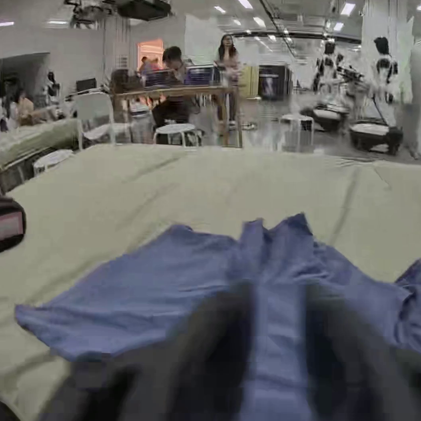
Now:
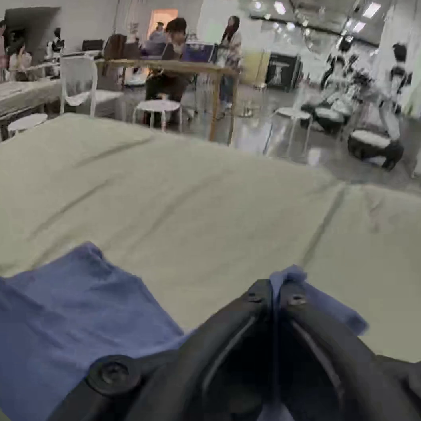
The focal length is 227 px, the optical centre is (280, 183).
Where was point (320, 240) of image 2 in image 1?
[350, 199]
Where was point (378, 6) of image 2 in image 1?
[353, 4]
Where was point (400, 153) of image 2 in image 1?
[399, 137]
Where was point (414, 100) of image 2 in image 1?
[404, 87]
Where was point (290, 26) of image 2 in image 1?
[272, 37]
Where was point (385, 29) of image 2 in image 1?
[364, 24]
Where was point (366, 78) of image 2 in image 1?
[355, 74]
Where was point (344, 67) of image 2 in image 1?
[333, 68]
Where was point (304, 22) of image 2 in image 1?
[285, 31]
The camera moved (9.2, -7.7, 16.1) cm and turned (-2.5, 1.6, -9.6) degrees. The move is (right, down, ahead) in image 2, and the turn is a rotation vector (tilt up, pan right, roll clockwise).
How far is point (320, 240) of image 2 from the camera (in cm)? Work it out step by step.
Same point in image 1: (350, 199)
Lens distortion: small
Without the rotation = (350, 199) rotated by (2.5, -1.6, 9.6) degrees = (340, 200)
Shift in y = 200 − 240 = -40 px
Pixels from centre = 200 − 183 = 17 px
Depth = (focal length × move down − pixels from centre × move ahead) ÷ shift = (227 × (-7.7) − 17 × 16.1) ÷ (-40) = (-1747.9 − 273.7) ÷ (-40) = -2021.6 ÷ (-40) = 50.5 cm
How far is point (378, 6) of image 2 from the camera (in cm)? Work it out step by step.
Same point in image 1: (353, 4)
Lens distortion: too large to triangulate
Estimated depth ≈ 499.8 cm
